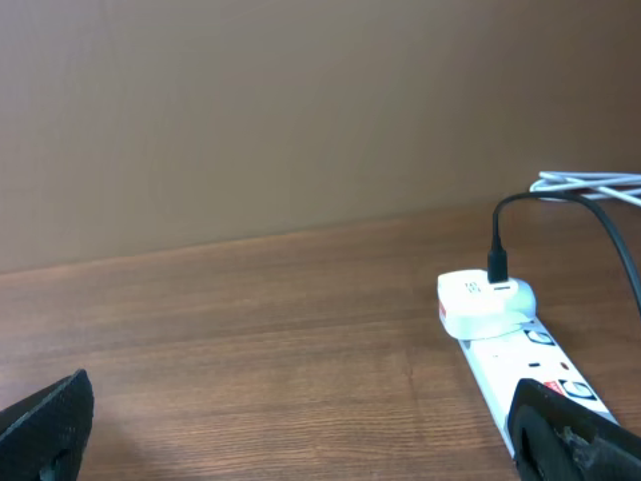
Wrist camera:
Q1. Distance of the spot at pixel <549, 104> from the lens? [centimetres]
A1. Somewhere near 57.2 cm.

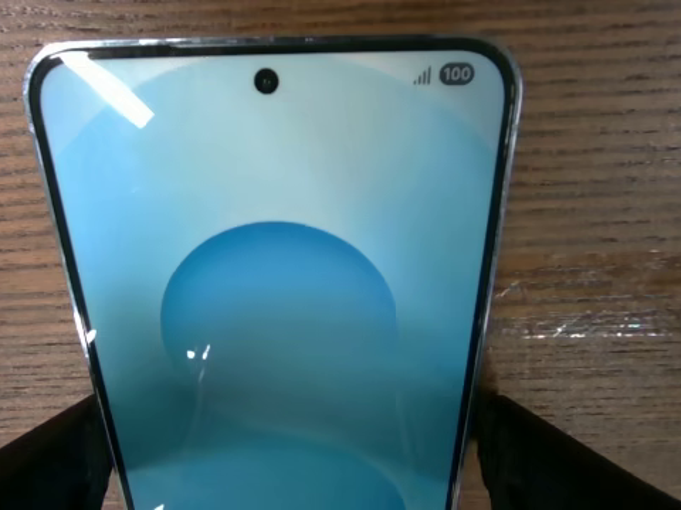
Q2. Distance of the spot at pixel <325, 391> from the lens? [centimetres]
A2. Somewhere near 8.3 cm.

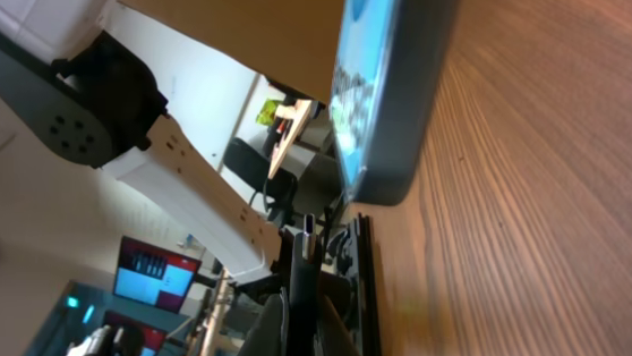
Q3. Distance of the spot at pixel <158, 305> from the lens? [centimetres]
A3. Somewhere near 213.0 cm.

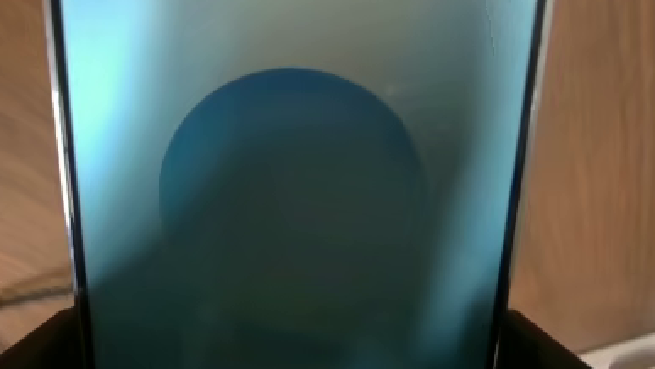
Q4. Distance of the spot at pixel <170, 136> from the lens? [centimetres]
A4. Somewhere near 7.3 cm.

